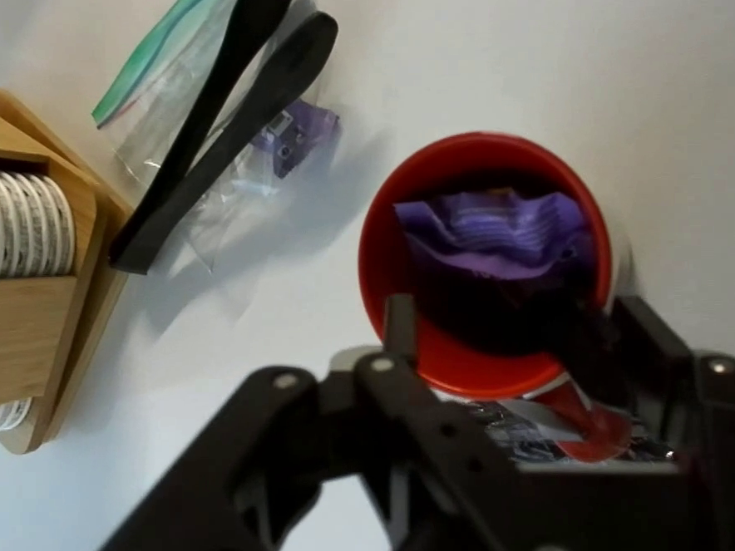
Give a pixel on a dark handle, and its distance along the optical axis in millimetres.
(582, 357), 172 mm
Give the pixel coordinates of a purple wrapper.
(499, 224)
